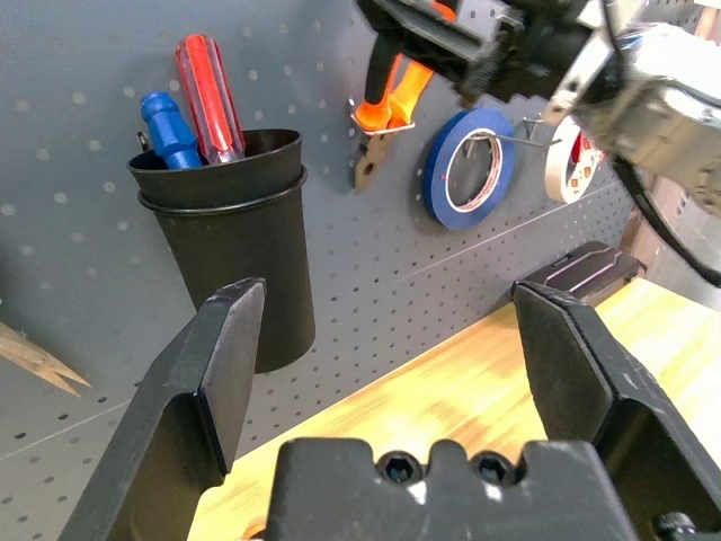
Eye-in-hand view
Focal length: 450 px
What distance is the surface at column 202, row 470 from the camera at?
89 millimetres
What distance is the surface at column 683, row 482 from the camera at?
66 millimetres
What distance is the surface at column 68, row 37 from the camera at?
214 millimetres
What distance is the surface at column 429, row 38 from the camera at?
233 millimetres
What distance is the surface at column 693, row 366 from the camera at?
503 millimetres
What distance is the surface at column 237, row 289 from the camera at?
114 millimetres
